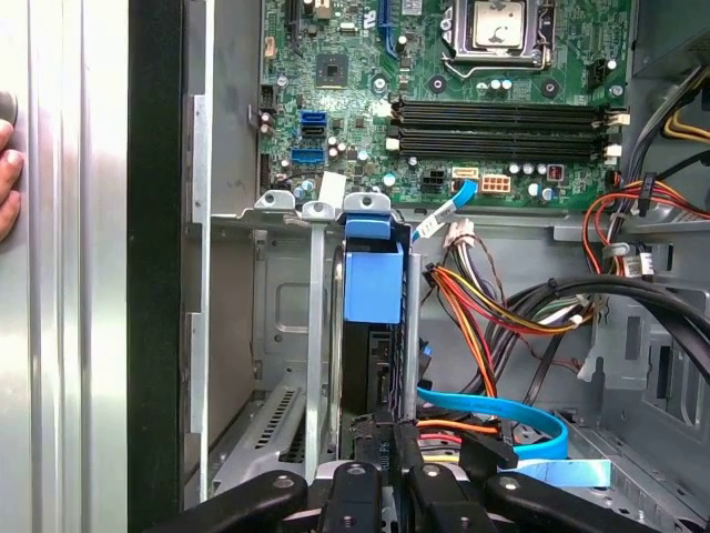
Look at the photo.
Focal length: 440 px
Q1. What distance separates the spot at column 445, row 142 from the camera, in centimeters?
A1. 29.6 centimeters

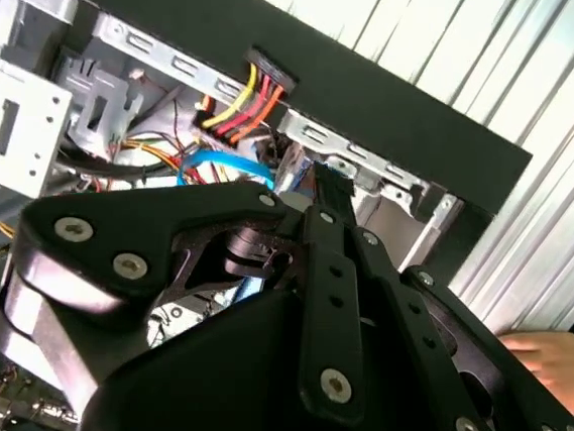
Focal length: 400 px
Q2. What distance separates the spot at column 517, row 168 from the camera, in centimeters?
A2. 19.8 centimeters

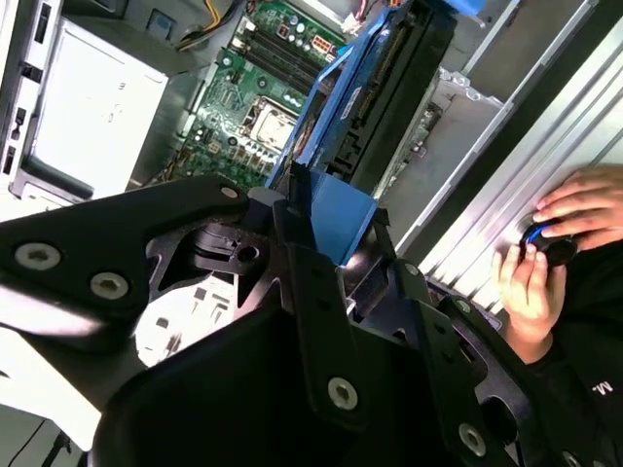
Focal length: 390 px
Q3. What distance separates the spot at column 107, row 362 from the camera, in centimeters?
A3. 6.4 centimeters

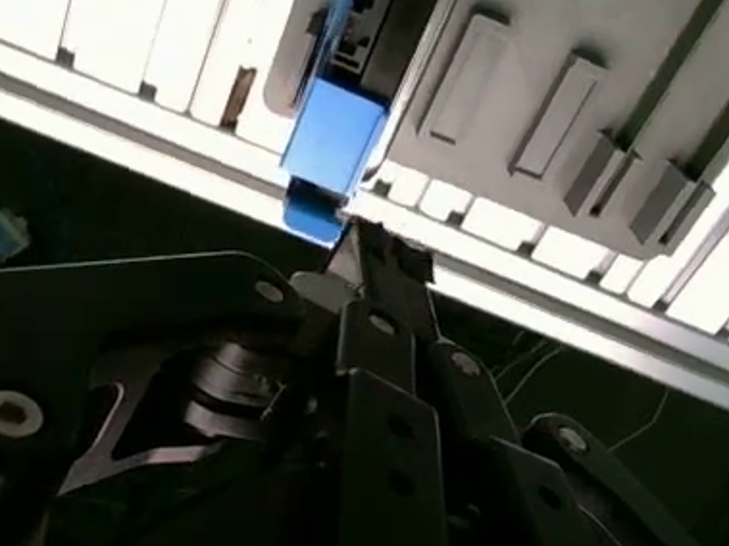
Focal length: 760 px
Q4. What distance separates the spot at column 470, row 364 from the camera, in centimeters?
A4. 13.0 centimeters

